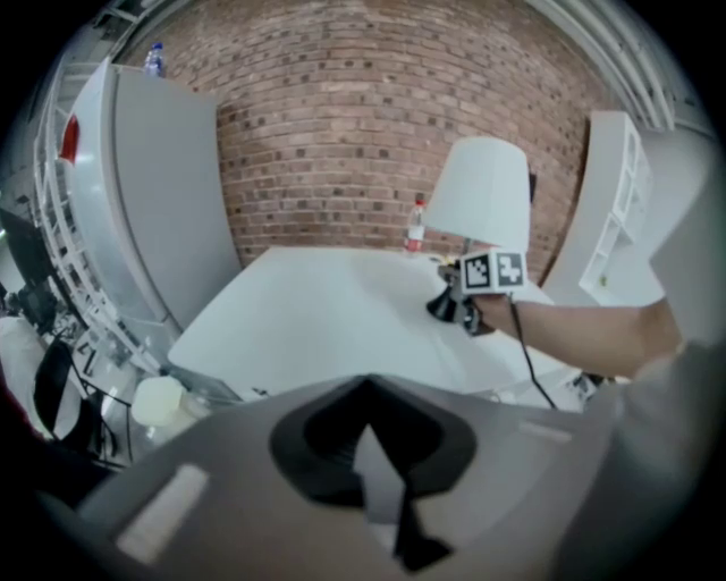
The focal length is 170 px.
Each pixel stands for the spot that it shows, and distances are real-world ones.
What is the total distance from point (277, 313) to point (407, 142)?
81.8 cm

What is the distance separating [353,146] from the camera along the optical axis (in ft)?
1.967

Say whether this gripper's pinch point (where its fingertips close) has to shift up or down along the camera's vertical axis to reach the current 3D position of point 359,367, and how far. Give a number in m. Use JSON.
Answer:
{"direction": "down", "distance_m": 0.086}

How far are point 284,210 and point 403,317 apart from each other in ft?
2.481

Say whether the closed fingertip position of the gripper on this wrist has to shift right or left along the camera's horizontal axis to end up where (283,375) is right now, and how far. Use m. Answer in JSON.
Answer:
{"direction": "left", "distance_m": 0.151}

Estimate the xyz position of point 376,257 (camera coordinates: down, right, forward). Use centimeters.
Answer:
(-13.1, 4.7, 66.4)

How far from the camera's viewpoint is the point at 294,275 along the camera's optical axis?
0.530m

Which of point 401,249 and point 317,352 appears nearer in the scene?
point 317,352

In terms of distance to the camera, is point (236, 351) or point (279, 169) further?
point (279, 169)

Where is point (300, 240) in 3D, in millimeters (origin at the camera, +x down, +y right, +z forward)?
(-263, -335, 845)

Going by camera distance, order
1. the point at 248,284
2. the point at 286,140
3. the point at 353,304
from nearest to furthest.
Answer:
the point at 353,304 < the point at 248,284 < the point at 286,140

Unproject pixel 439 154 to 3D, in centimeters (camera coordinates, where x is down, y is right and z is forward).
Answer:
(-60.0, 33.4, 60.4)

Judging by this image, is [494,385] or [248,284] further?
[248,284]

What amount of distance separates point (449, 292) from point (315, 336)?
0.317m

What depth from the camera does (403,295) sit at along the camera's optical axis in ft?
1.551

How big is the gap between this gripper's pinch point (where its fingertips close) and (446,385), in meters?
0.239

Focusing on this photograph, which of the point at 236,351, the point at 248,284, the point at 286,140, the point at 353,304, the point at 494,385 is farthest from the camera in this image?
the point at 286,140

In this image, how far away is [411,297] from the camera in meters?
0.467

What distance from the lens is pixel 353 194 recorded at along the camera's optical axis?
2.365 ft

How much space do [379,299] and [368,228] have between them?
1.599 feet

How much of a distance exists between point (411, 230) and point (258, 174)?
75.5 cm

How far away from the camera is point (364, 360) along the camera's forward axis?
0.306 m

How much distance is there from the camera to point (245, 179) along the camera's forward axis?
65.1cm

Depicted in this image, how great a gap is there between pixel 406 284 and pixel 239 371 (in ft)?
1.566

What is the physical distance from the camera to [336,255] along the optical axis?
0.657 metres

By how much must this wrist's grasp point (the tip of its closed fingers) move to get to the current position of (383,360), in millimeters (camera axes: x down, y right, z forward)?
(79, 30, 197)

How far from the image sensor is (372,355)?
12.41 inches
